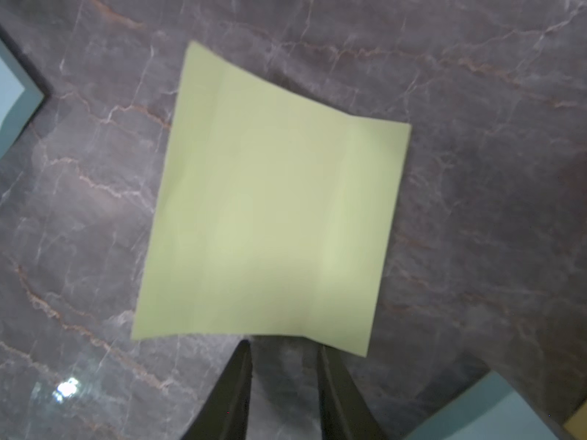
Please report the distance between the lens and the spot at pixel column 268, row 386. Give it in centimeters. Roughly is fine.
10 centimeters
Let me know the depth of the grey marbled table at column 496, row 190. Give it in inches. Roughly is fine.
4 inches
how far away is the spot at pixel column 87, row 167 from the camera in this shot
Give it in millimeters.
107 millimeters
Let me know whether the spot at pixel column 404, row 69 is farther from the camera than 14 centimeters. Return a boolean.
False
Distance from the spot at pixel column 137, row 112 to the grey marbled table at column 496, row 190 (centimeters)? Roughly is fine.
15 centimeters
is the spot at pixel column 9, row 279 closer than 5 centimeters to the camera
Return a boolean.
False
